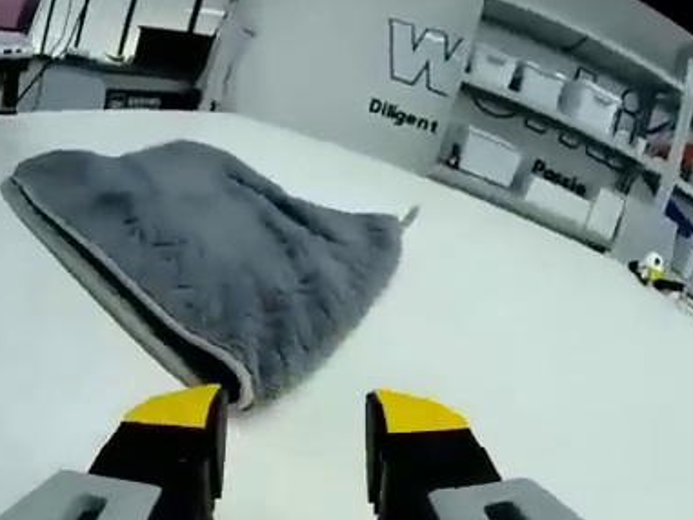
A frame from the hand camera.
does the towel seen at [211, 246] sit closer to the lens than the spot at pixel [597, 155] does yes
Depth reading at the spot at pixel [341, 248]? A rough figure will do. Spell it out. thirty-six centimetres
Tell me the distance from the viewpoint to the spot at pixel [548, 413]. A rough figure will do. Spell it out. twenty-five centimetres
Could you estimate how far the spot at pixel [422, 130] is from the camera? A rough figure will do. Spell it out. two hundred sixty-two centimetres
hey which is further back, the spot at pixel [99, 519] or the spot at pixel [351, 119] the spot at pixel [351, 119]
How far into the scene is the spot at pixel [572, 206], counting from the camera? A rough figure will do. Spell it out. two hundred thirteen centimetres
